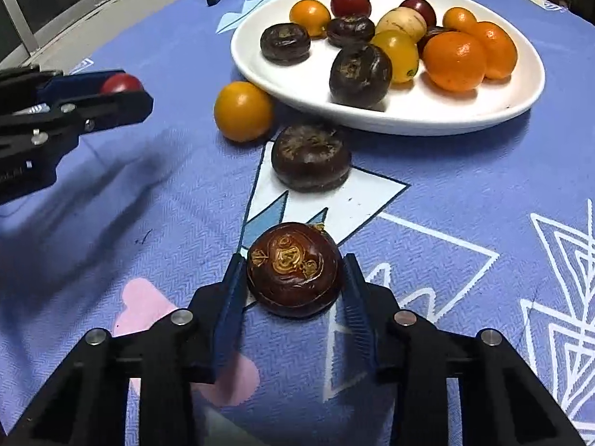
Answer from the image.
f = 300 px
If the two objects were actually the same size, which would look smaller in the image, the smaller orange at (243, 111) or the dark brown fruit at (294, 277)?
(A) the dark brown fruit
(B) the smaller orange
(B)
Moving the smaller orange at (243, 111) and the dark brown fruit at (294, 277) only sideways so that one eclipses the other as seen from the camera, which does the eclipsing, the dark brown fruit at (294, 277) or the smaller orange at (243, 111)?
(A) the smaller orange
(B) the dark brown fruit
(B)
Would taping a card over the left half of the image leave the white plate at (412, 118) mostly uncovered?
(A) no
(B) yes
(B)
